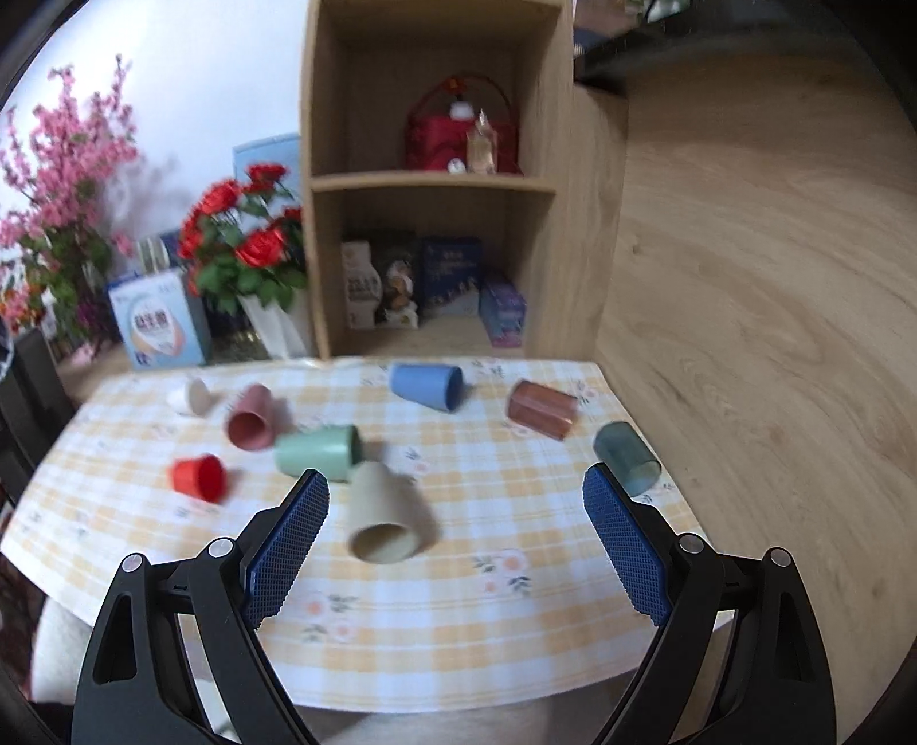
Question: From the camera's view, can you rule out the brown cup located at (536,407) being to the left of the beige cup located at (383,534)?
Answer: Yes.

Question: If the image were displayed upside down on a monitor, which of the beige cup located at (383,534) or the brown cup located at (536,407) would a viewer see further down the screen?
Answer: The brown cup.

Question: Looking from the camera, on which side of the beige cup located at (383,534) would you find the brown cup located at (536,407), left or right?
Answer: Right.

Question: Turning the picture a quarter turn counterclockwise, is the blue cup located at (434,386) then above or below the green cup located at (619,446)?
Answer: Below.

